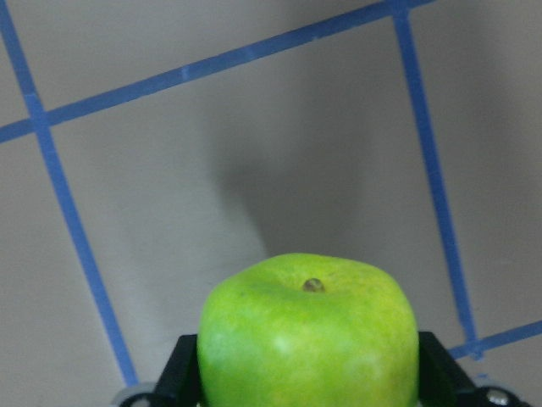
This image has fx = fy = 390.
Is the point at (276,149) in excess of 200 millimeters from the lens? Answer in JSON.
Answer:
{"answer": true}
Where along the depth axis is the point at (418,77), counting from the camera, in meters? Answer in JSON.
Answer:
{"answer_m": 0.252}
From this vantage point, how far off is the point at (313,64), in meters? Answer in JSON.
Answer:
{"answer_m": 0.250}
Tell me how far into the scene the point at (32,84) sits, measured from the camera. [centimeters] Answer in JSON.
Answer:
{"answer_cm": 24.9}
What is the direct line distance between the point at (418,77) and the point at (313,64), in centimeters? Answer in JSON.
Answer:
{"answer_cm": 6.8}
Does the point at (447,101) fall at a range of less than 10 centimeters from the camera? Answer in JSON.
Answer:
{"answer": false}
